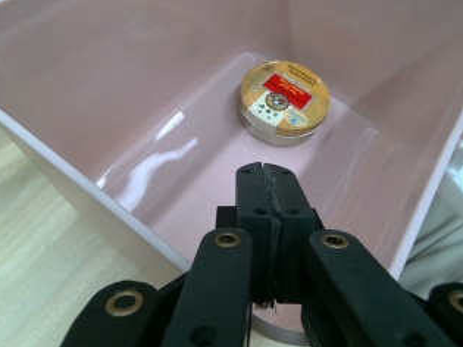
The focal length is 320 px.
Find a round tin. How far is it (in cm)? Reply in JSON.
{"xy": [284, 90], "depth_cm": 24.0}
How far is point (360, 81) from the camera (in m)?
0.249
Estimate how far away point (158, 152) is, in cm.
23.4
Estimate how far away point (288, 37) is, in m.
0.262
